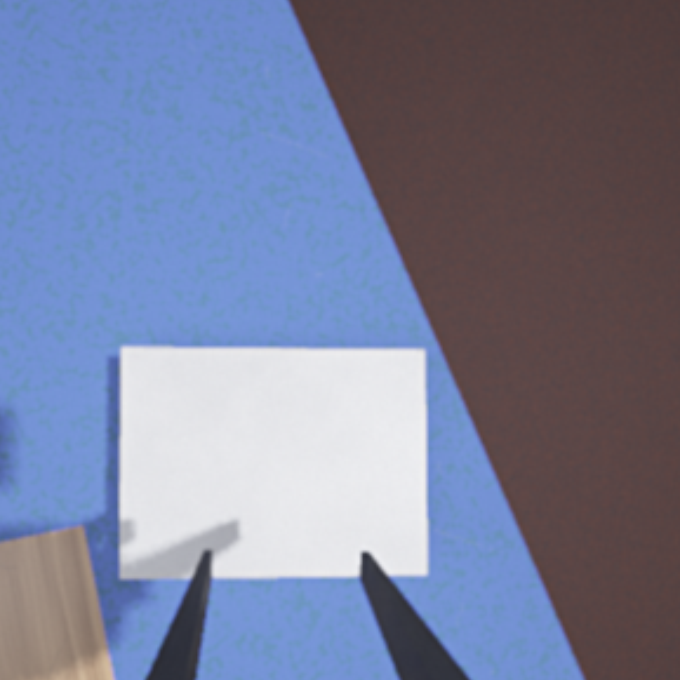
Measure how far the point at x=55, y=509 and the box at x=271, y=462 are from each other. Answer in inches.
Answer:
4.2 in.
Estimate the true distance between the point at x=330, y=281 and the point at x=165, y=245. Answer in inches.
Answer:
3.2 in.
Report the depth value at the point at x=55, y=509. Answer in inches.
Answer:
7.5 in.
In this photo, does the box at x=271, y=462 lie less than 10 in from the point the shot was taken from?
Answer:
Yes.
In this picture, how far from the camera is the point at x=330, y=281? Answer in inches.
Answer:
9.7 in.
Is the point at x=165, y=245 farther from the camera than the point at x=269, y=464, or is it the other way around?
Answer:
The point at x=165, y=245.
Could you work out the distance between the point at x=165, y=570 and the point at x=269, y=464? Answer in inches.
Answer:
2.5 in.
